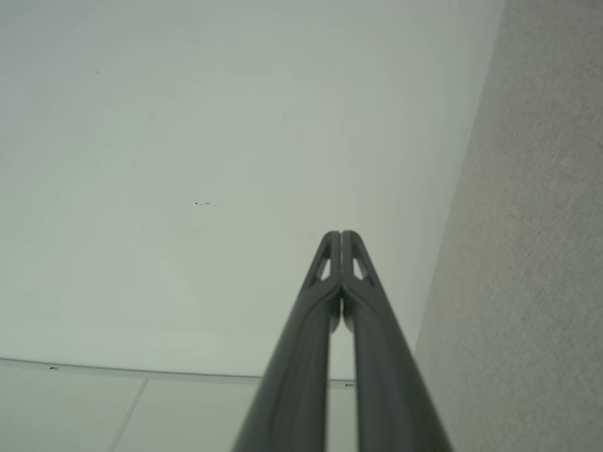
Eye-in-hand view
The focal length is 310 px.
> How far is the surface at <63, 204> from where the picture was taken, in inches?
31.2
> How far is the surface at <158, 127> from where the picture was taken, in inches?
25.6
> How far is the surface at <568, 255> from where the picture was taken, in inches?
6.5
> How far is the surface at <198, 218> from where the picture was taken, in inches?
30.4
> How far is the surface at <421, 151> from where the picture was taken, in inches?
23.6
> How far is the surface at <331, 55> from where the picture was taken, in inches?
20.7
